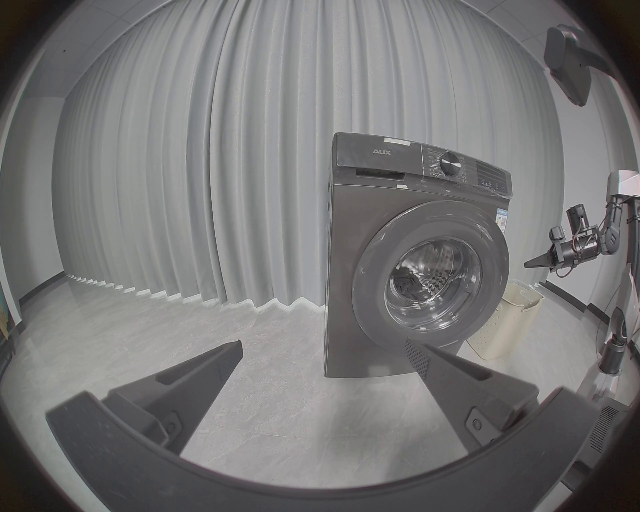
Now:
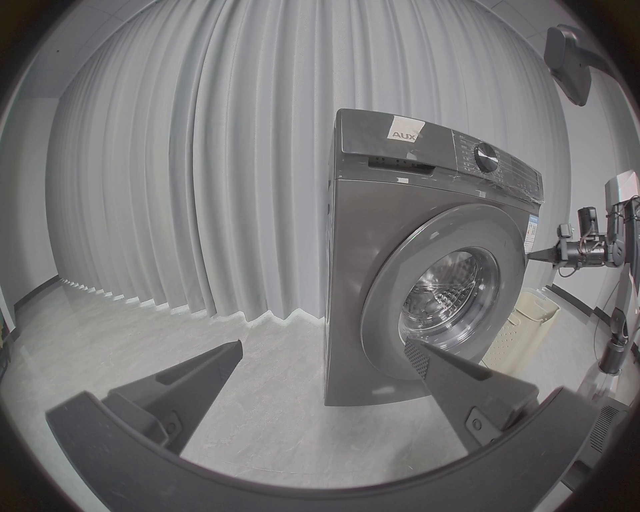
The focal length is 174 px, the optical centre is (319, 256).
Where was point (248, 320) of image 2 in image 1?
[257, 306]
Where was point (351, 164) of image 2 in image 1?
[343, 174]
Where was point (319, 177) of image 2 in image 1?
[321, 179]
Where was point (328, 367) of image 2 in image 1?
[328, 335]
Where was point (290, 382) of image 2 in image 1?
[294, 359]
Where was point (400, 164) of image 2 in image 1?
[379, 172]
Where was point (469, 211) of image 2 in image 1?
[437, 206]
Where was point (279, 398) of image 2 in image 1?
[284, 372]
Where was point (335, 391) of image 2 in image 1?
[333, 364]
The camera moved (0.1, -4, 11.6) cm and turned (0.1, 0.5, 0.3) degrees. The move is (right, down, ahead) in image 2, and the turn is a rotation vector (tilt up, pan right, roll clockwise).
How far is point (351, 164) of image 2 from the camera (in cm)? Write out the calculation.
Same point in image 1: (343, 174)
Lens distortion: too large to triangulate
Estimated depth ~ 25.7 cm
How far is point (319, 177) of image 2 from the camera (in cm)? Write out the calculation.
Same point in image 1: (321, 179)
Lens distortion: small
With the camera's turn undone = (321, 179) rotated by (-0.1, -0.5, -0.3) degrees = (319, 179)
Shift in y = 179 - 177 = 2 px, too small to triangulate
Estimated depth ~ 72.2 cm
